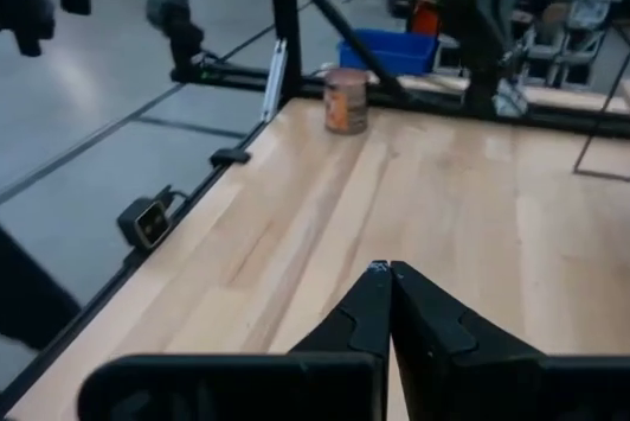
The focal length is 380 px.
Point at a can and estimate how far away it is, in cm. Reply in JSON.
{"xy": [345, 99], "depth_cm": 62.3}
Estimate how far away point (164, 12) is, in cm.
73.3
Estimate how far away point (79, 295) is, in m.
1.471
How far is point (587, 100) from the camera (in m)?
0.741
